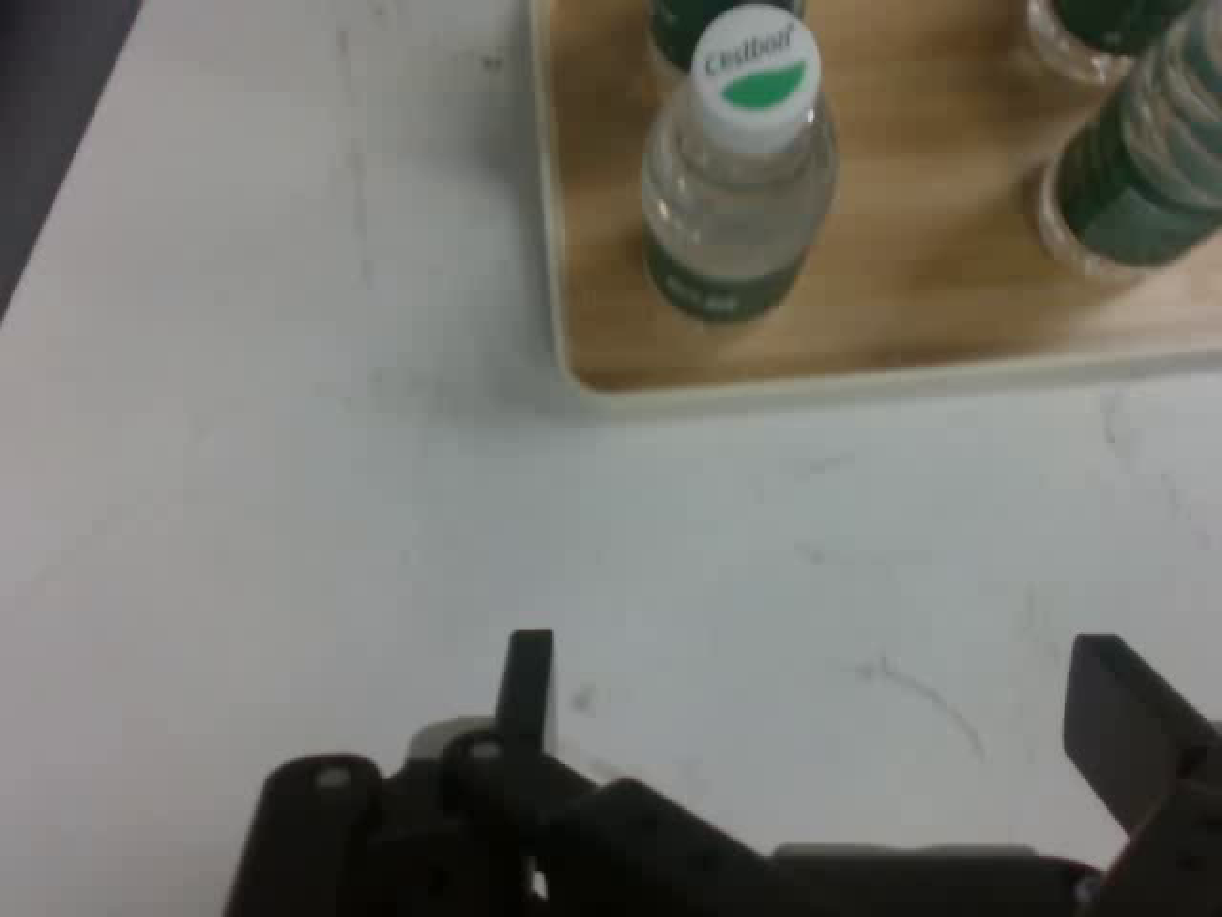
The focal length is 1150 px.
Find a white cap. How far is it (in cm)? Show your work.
Location: (757, 65)
Endpoints: (692, 80), (820, 80)
Size in the image = 820 - 692 = 128 px
Actual size: about 3.2 cm
Distance = focal length * actual size / size in the image = 1150 * 3.2 / 128 = 28.8 cm
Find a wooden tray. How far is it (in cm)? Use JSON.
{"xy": [930, 285], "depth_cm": 45.7}
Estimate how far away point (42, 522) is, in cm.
47.1
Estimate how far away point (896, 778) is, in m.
0.441
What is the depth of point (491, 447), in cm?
46.2
